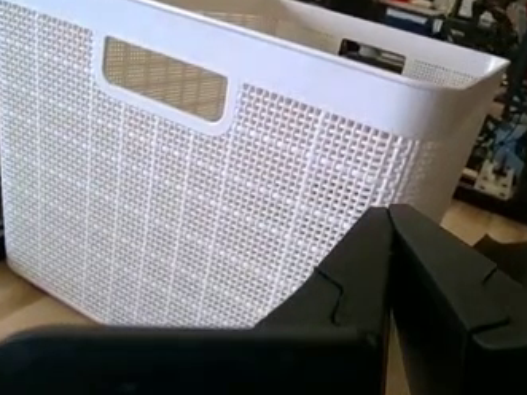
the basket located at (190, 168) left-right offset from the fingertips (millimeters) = 88 left
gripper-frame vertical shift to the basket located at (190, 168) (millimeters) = 54 down
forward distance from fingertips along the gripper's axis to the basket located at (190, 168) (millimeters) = 159
